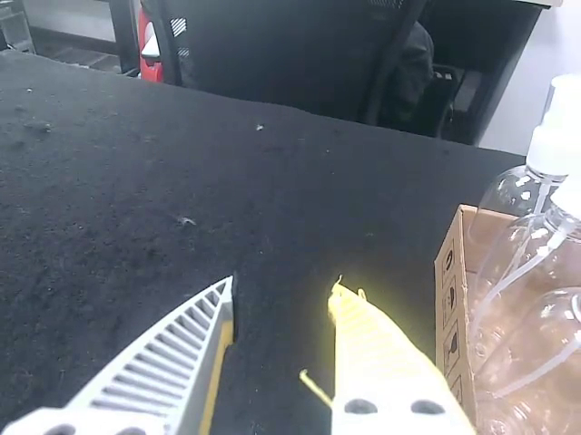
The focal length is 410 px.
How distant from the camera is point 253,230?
0.311 m

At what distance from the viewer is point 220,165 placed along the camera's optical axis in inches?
14.62

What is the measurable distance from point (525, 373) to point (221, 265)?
0.611ft

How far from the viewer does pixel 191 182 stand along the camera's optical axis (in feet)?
1.144

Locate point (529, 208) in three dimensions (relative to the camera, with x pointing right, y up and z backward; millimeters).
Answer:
(126, 2, -209)

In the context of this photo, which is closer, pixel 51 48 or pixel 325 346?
pixel 325 346

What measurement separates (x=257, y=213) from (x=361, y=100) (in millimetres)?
376

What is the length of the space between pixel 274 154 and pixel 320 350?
0.206 meters

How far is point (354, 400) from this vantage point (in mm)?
80

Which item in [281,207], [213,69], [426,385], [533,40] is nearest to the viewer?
[426,385]

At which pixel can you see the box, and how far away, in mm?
[453, 273], 245 mm

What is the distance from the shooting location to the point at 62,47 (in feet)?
6.712

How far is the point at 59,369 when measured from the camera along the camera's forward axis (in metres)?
0.218

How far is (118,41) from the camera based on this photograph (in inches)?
74.40

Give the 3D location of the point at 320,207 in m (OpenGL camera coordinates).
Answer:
(0.033, 0.005, -0.339)

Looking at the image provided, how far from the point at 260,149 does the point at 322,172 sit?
0.215 ft

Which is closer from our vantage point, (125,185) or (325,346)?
(325,346)

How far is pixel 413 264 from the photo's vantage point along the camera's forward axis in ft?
0.983
